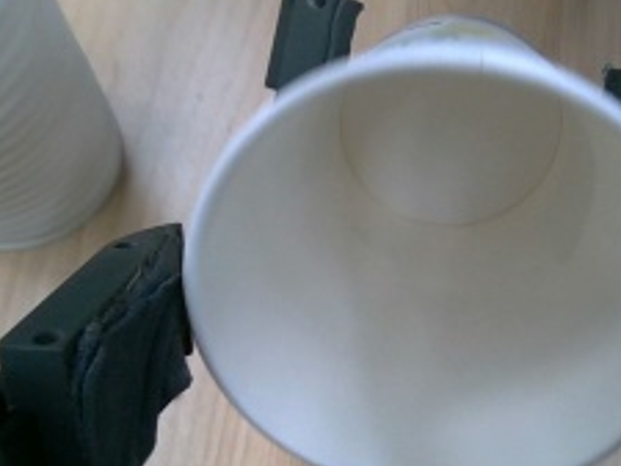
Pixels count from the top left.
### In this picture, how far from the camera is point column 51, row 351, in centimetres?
6.6

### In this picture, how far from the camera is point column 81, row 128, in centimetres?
18.8

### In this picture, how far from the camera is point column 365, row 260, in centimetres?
12.6

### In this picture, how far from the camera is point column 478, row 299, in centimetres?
11.7

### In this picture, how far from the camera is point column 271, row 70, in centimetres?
11.1

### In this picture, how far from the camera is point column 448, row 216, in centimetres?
14.3

